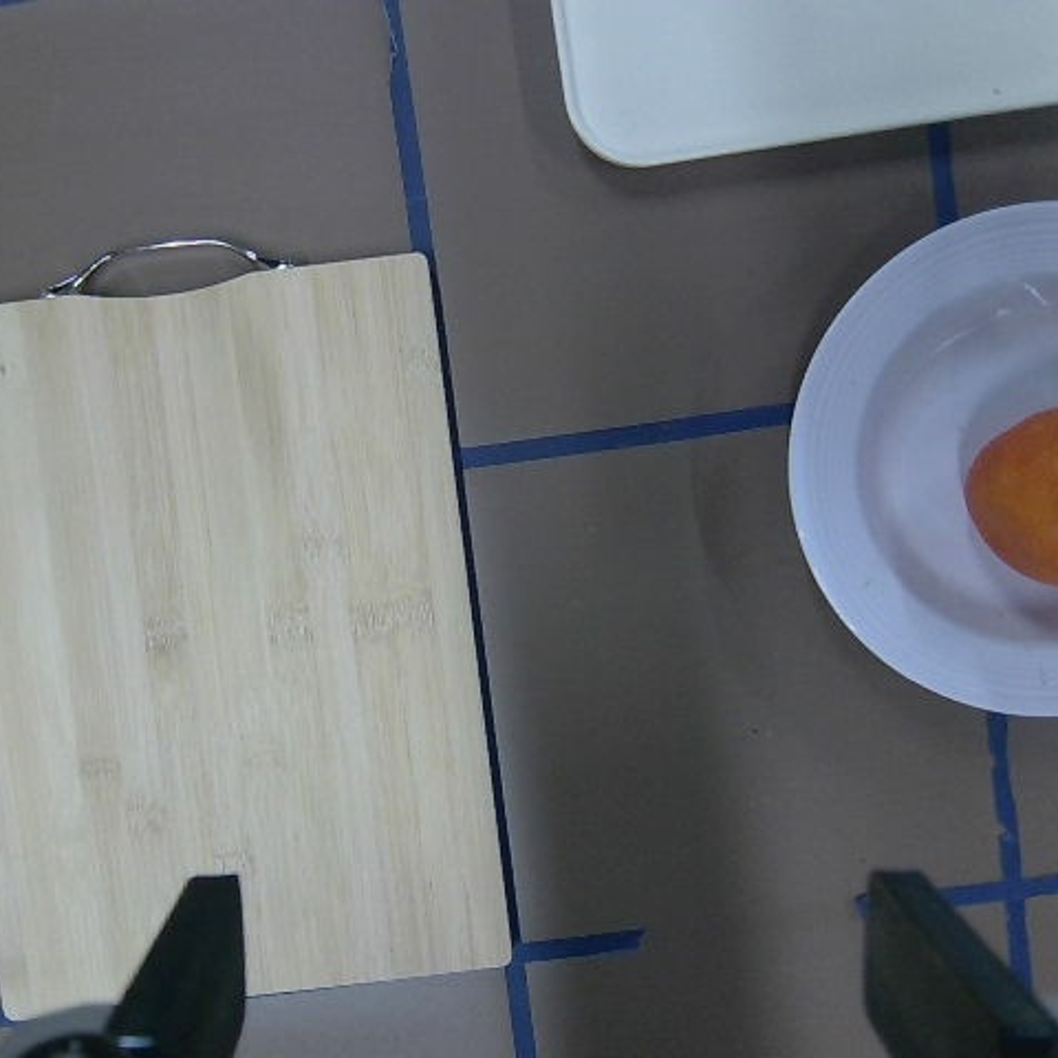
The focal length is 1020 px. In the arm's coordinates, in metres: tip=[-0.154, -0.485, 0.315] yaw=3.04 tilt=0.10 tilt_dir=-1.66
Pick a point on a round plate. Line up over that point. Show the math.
Round plate: pixel (1026, 309)
Going straight down, the gripper lands at: (500, 645)
Error right in the image: about 0.237 m
Error up in the image: about 0.148 m
Image right, in the arm's axes = (cos(yaw), sin(yaw)) = (cos(3.04), sin(3.04)) = (-0.995, 0.101)
Image up, in the arm's axes = (-sin(yaw), cos(yaw)) = (-0.101, -0.995)
Move = error right * image right + error up * image up = 0.237 * (-0.995, 0.101) + 0.148 * (-0.101, -0.995) = (-0.251, -0.123) m
New position = tip + move = (-0.154, -0.485) + (-0.251, -0.123) = (-0.405, -0.608) m
Length of the move = sqrt((-0.251)^2 + (-0.123)^2) = 0.280 m
Already lined up (within 0.02 m)? 0.280 >= 0.02, so no
